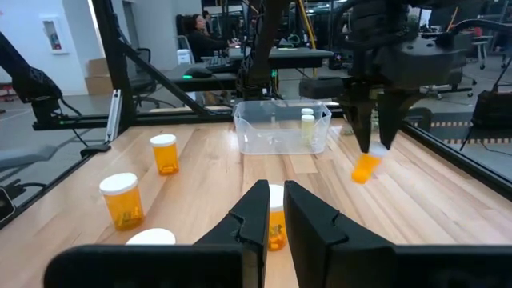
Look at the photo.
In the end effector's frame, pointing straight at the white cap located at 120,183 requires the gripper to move down.
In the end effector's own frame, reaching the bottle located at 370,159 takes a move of 5.4 inches right, 3.0 inches down and 8.2 inches forward.
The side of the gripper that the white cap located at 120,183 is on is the left.
